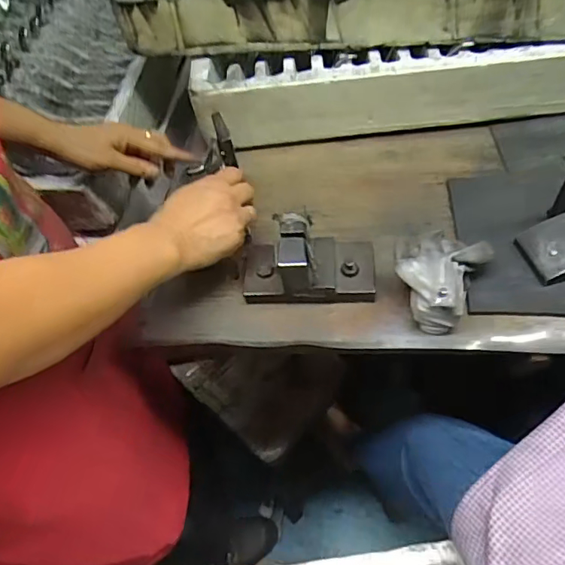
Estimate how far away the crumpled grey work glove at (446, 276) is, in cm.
48.8
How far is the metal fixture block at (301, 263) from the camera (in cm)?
50.5
